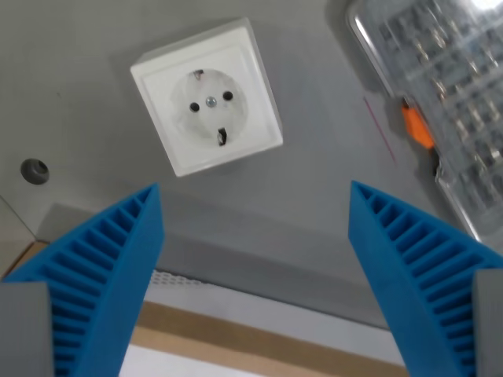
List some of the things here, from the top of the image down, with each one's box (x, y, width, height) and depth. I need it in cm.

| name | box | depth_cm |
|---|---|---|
| clear plastic organizer box | [349, 0, 154, 252] | 26.1 |
| white power socket | [131, 19, 152, 157] | 25.6 |
| cardboard box | [9, 242, 399, 135] | 28.5 |

